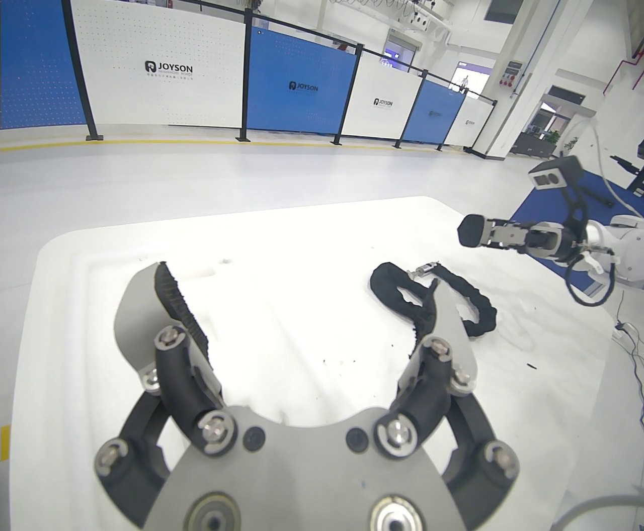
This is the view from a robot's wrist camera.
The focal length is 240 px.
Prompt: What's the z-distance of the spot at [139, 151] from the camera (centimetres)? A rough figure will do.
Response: 199 cm

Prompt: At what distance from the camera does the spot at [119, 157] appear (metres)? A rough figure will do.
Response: 1.83 m

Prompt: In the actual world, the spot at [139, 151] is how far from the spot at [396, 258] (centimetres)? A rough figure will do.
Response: 243 cm

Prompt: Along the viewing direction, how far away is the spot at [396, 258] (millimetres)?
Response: 486 mm

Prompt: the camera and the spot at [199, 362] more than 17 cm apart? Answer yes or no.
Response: no

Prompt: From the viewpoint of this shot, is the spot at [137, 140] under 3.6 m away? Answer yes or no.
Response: yes

